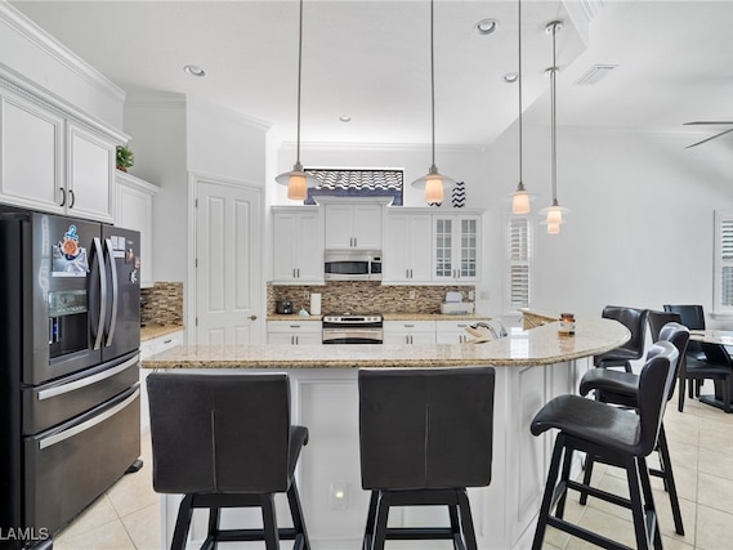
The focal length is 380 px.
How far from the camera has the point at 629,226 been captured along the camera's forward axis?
5.12 meters

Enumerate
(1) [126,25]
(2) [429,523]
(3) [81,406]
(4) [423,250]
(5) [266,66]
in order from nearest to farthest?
(2) [429,523], (3) [81,406], (1) [126,25], (5) [266,66], (4) [423,250]

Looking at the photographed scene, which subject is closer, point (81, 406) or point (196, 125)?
point (81, 406)

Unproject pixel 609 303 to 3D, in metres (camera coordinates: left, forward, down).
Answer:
(-3.29, 5.09, 0.38)

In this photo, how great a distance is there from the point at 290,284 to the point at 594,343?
3.57 meters

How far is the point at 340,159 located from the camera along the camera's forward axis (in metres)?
5.08

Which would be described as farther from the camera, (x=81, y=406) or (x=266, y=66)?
(x=266, y=66)

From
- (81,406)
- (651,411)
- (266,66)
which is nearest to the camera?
(651,411)

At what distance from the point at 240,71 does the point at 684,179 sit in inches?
227

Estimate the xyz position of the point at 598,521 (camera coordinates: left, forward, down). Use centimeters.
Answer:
(-128, 207, 135)

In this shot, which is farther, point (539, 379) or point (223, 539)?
point (539, 379)

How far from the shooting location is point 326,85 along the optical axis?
342cm

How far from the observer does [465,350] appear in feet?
5.78

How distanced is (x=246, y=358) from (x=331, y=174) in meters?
3.93

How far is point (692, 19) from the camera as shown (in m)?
2.79

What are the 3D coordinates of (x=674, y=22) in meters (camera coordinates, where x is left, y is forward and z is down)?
(-2.32, 2.82, -1.90)

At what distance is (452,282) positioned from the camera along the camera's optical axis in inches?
191

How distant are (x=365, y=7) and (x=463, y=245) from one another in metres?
3.04

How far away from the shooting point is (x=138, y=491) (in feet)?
7.94

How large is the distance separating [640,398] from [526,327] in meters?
2.74

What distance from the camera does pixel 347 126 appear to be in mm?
4430

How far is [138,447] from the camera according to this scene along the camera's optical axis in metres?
2.66

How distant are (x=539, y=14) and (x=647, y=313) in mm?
2640
